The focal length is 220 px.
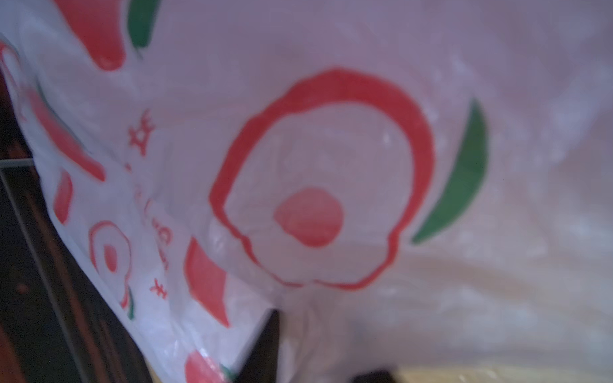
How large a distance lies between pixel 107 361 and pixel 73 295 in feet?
0.31

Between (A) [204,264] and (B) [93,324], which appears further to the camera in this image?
(B) [93,324]

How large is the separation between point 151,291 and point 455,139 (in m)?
0.19

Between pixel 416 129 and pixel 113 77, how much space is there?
0.13m

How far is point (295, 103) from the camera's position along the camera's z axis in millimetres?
84

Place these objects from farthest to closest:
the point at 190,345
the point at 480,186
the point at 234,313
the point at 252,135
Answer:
the point at 190,345 → the point at 234,313 → the point at 252,135 → the point at 480,186

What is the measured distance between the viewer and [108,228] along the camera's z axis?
0.16m

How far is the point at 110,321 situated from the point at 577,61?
18.55 inches

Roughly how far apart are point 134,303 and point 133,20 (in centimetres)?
16.5

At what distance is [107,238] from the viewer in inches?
6.41

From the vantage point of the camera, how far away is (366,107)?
0.254 feet

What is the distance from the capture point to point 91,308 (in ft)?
0.99

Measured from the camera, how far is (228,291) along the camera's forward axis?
123 millimetres

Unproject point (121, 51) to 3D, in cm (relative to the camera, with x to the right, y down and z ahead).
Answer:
(-7.8, -5.5, 9.7)

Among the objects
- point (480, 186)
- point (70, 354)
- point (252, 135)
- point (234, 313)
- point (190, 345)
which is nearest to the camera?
point (480, 186)

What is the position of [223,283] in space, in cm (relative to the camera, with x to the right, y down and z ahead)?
(-4.5, 4.7, 12.4)

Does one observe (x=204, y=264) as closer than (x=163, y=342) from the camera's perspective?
Yes

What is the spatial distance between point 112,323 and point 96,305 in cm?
3.1

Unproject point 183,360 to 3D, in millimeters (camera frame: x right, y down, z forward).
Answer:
(-81, 105, 150)

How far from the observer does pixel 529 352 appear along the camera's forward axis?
80 millimetres

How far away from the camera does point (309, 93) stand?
0.08 meters

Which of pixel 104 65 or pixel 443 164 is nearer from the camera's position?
pixel 443 164

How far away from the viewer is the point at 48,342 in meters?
0.27
